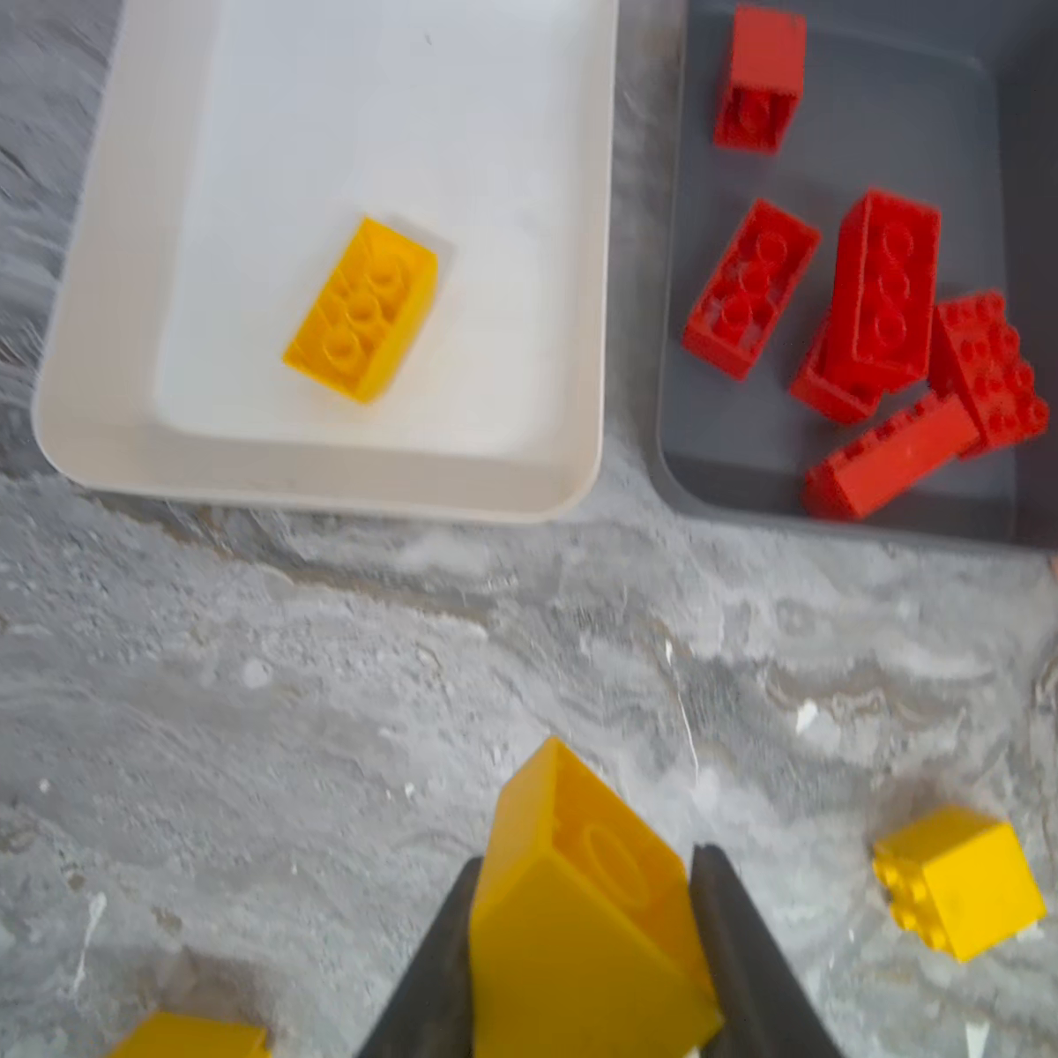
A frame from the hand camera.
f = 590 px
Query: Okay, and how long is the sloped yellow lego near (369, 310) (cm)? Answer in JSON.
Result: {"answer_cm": 6.5}
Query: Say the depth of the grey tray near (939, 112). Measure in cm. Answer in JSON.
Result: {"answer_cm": 30.5}
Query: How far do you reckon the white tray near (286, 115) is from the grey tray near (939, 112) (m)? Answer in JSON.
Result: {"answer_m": 0.318}
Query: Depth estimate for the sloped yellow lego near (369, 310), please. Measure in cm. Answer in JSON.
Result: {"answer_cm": 23.5}
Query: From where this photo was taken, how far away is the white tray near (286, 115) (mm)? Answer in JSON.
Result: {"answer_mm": 263}
